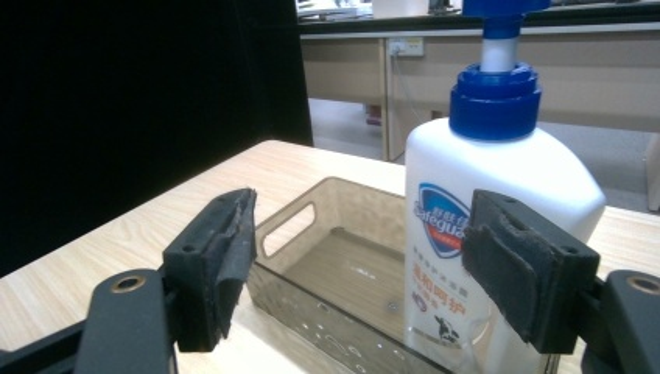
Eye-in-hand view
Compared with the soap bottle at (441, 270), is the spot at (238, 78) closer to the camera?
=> No
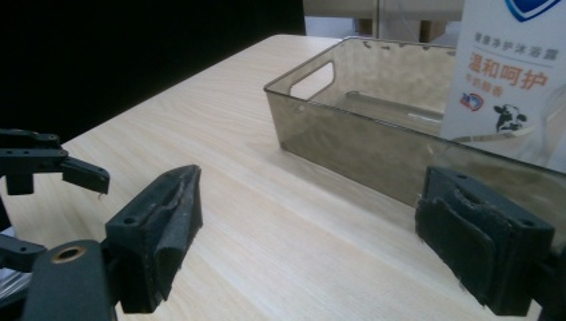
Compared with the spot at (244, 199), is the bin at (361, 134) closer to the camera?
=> Yes
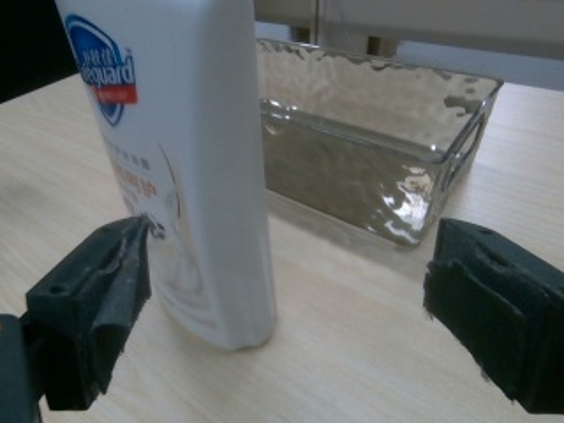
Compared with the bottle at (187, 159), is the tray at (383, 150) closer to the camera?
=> No
